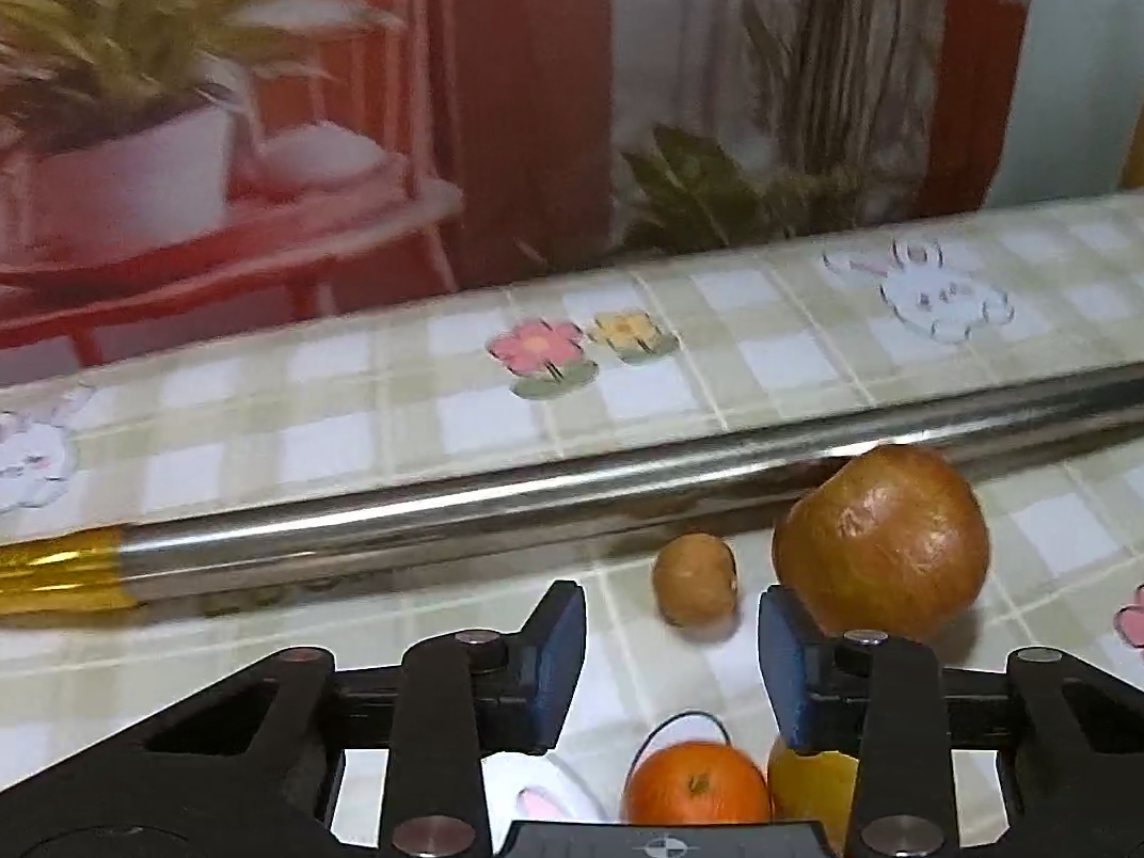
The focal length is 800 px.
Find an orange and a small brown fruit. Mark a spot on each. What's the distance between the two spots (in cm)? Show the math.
Orange: pixel (697, 781), depth ≈ 17.2 cm
Small brown fruit: pixel (697, 565), depth ≈ 22.5 cm
Offset across the image ≈ 4.2 cm
Depth offset = 22.5 - 17.2 = 5.3 cm
Straight-line distance = sqrt(offset across the image^2 + depth offset^2) = sqrt(4.2^2 + 5.3^2) = 6.8 cm
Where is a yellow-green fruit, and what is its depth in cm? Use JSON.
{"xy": [810, 785], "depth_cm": 17.0}
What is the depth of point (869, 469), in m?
0.211
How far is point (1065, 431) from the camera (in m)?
0.285
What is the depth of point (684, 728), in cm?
21.0
